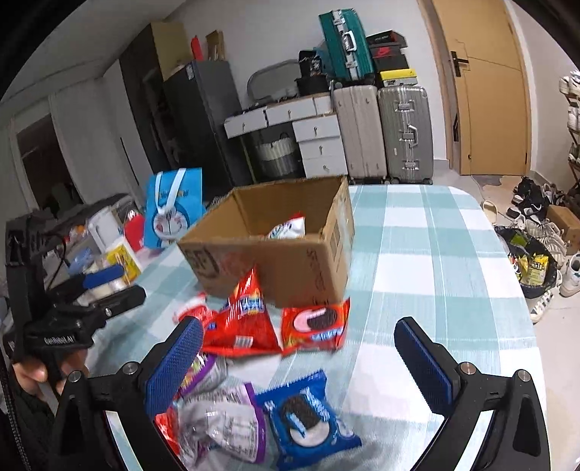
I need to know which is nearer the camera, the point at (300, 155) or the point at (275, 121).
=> The point at (275, 121)
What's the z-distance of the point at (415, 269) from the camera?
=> 0.294 m
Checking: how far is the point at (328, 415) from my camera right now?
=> 0.145 m
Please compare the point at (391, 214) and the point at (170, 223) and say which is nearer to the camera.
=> The point at (391, 214)
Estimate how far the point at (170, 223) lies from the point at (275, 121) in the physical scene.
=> 1.460 m
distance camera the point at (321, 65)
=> 1.482 m
